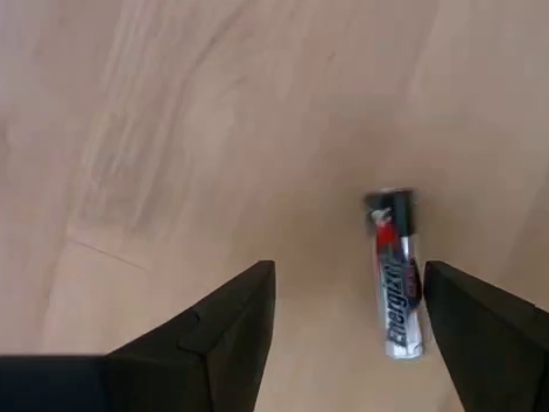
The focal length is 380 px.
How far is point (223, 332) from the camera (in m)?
0.064
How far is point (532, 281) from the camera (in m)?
0.113
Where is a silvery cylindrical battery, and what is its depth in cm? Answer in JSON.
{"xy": [391, 217], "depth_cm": 10.8}
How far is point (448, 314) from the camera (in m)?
0.092
